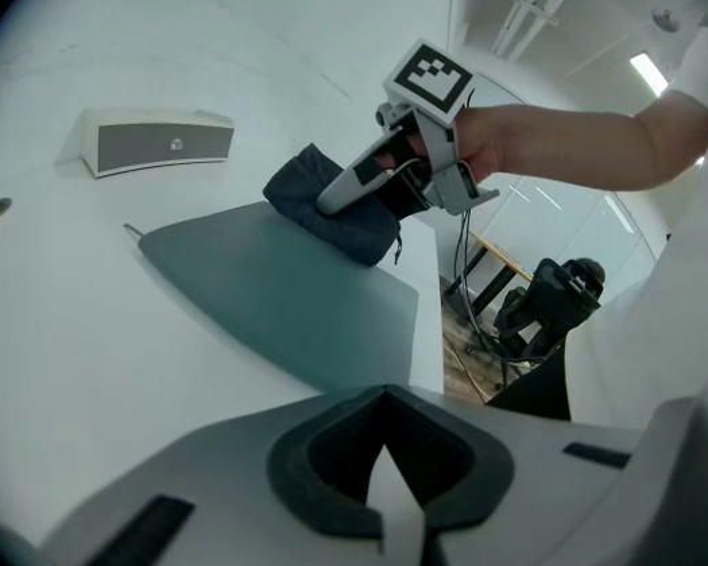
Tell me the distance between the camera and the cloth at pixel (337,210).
19.1 centimeters
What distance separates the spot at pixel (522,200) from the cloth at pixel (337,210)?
251.6 centimeters
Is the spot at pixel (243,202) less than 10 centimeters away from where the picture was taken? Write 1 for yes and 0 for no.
0
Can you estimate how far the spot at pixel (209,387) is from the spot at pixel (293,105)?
70.8 centimeters
